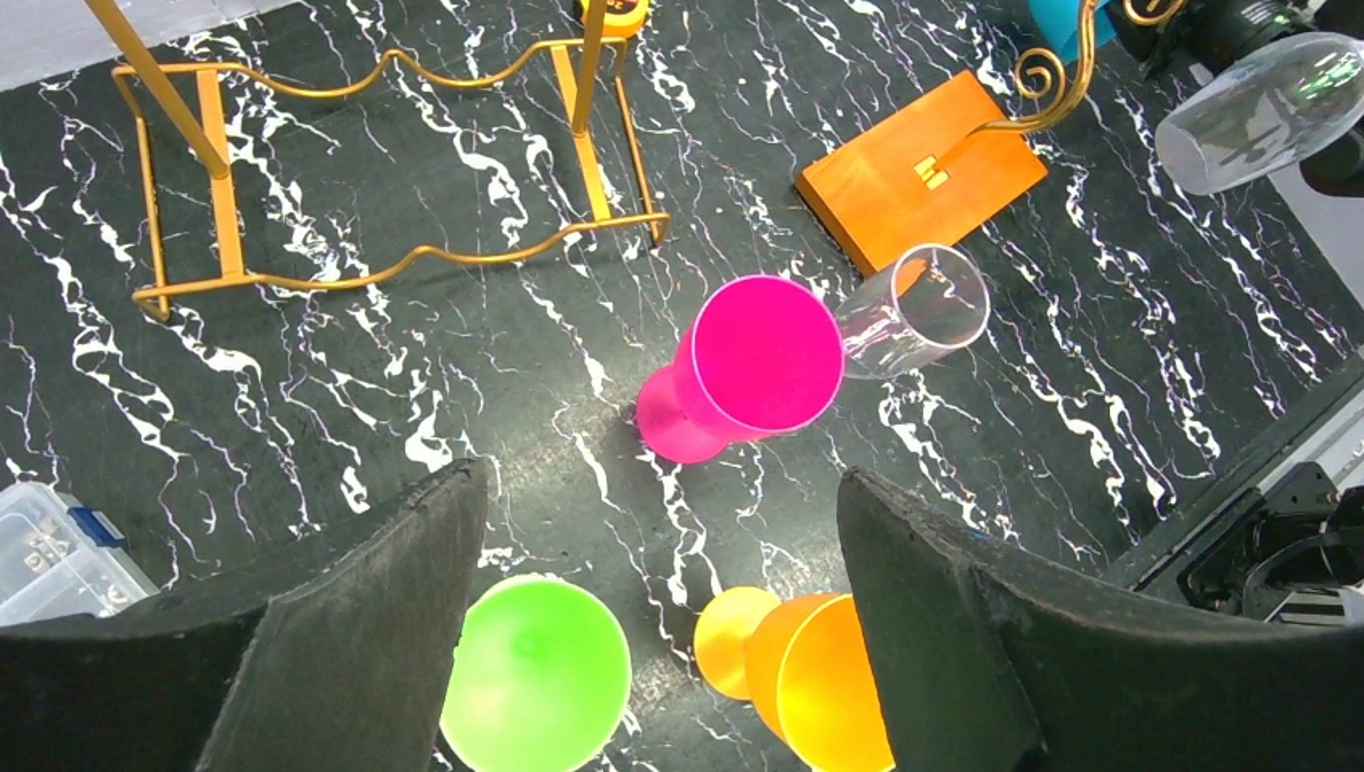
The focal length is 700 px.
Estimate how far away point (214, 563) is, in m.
0.421
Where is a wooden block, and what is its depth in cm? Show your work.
Location: (869, 197)
Endpoints: (884, 119), (958, 238)
Apparent size = √((958 − 884)² + (238 − 119)²) = 140 px
Actual size ≈ 11.9 cm
Distance from the camera = focal length × actual size / apparent size = 700 × 11.9 / 140 = 59.5 cm
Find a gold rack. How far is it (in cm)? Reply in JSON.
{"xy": [143, 63], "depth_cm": 33.8}
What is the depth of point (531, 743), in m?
0.293
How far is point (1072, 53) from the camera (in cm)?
64.7
